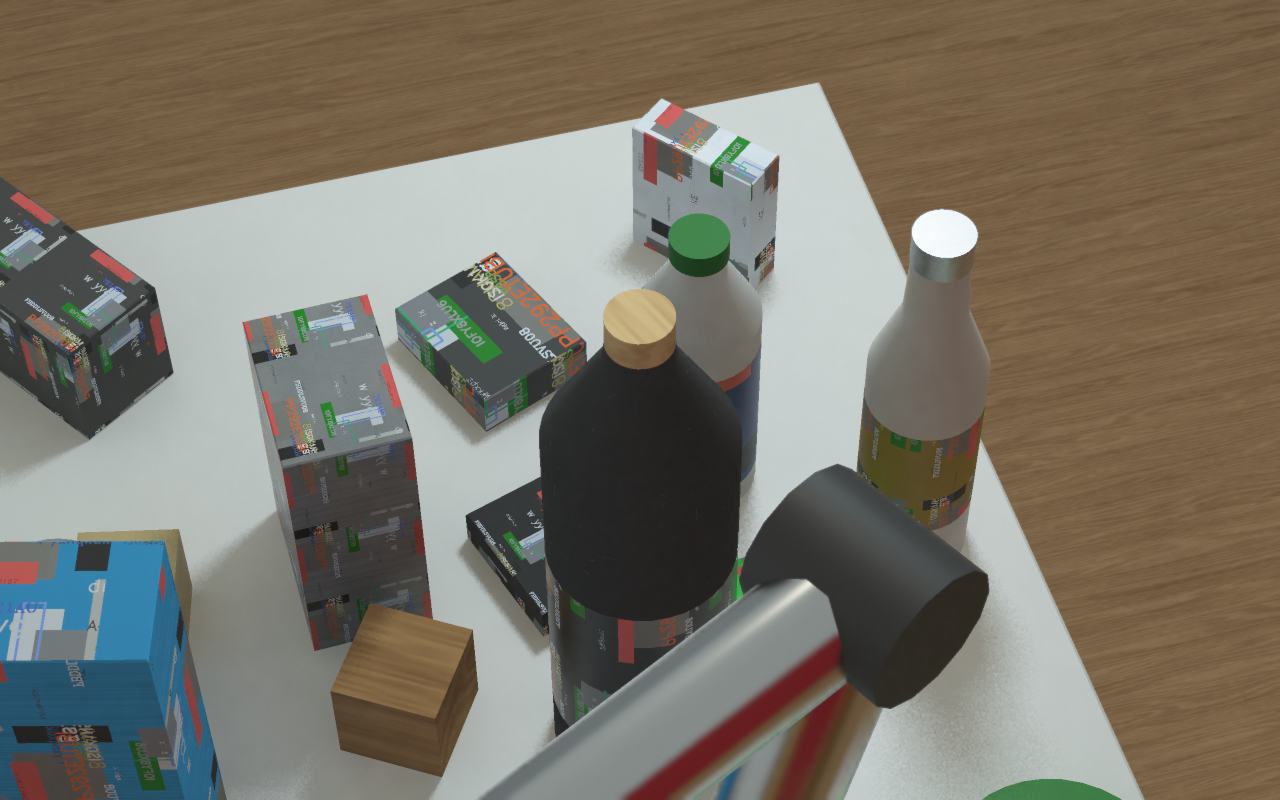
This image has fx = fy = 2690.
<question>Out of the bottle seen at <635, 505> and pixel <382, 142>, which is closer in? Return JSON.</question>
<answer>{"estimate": "bottle seen at <635, 505>"}</answer>
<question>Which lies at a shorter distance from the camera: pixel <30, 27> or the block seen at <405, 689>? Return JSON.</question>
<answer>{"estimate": "block seen at <405, 689>"}</answer>
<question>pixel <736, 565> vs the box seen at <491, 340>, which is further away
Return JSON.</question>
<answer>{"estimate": "box seen at <491, 340>"}</answer>
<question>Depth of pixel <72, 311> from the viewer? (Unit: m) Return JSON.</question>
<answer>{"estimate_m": 1.42}</answer>
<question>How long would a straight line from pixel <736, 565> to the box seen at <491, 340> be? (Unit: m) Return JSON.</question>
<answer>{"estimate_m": 0.29}</answer>
